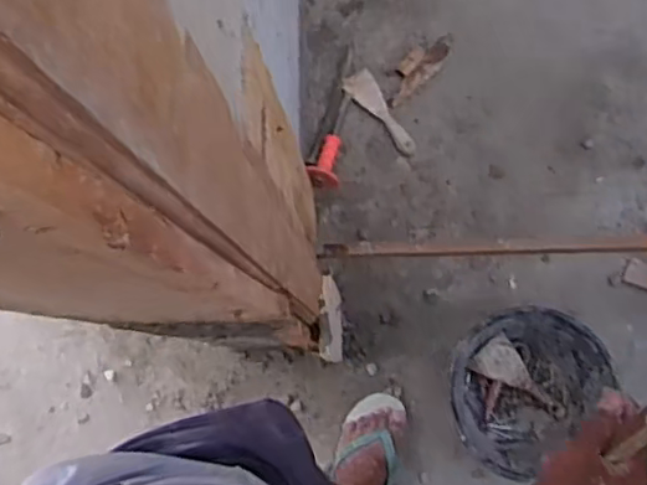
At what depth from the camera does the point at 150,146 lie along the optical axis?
30.0 centimetres

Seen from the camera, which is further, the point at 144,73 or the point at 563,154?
the point at 563,154

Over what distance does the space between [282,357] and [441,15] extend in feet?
2.587

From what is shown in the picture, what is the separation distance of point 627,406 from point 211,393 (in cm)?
100.2

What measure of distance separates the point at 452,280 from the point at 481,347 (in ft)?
0.609

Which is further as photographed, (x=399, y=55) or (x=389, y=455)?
(x=399, y=55)

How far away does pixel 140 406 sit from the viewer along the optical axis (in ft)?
4.928

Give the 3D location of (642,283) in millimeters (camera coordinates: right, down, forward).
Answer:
(613, 79, 1466)

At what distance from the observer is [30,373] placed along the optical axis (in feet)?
4.991

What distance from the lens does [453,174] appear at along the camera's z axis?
1.546m

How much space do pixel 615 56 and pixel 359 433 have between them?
2.995ft

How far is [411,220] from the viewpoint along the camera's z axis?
60.39 inches

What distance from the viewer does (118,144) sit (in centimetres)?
26.5

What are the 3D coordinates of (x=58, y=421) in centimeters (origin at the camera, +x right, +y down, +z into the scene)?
(-51.0, 34.5, 150.2)

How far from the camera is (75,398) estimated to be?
59.29 inches

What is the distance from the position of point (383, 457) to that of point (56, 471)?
2.859 ft

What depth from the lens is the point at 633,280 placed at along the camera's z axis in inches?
57.91

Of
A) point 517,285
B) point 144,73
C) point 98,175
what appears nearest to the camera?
point 98,175

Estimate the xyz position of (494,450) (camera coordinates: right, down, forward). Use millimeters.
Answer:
(319, 389, 1430)

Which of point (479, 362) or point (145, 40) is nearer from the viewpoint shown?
point (145, 40)

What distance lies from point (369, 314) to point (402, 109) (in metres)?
0.423

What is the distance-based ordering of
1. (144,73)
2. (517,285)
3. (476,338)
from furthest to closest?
(517,285) → (476,338) → (144,73)

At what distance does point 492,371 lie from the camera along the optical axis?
1.432m
